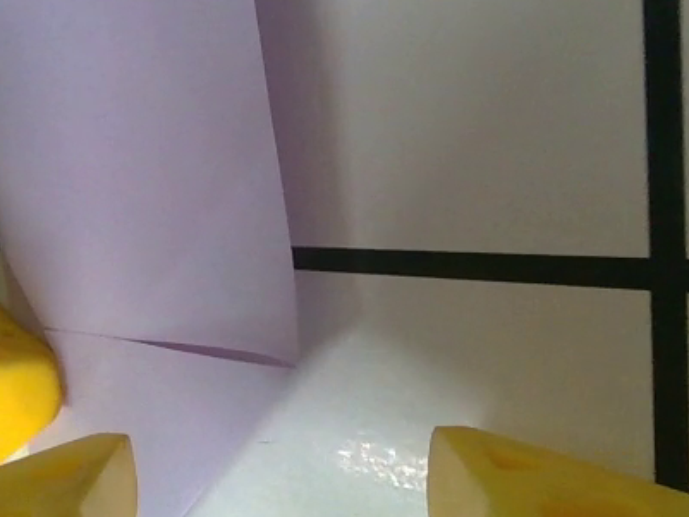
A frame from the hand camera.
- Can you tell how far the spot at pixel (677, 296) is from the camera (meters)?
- 0.086 m
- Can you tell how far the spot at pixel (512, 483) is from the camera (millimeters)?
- 76 mm
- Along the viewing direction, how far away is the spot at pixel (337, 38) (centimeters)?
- 10.3 cm
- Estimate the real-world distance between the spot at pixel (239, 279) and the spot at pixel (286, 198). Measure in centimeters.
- 1.9 cm
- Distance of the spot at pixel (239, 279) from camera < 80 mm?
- No
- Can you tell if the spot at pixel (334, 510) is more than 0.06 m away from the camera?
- Yes
